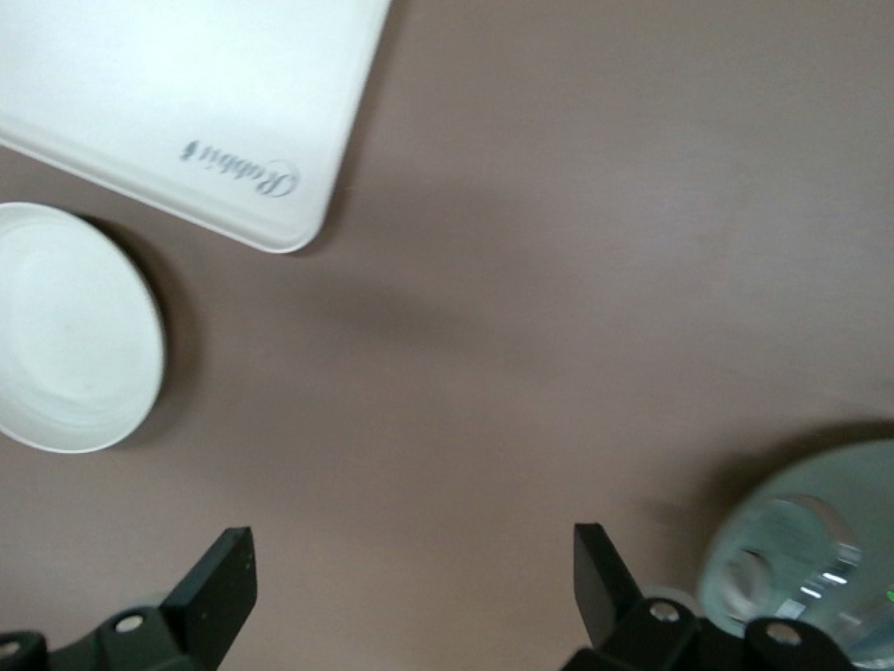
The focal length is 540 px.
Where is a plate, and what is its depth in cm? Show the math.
Pixel: (69, 329)
Edges: (82, 220), (82, 452)
Size in the image = 452 - 220 = 232 px
Actual size ~ 18.6 cm
Distance from the camera = focal length * actual size / size in the image = 540 * 18.6 / 232 = 43.3 cm
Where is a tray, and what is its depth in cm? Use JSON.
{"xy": [182, 99], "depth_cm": 37.9}
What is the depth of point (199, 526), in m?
0.468
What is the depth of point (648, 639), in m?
0.096
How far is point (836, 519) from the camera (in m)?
0.338
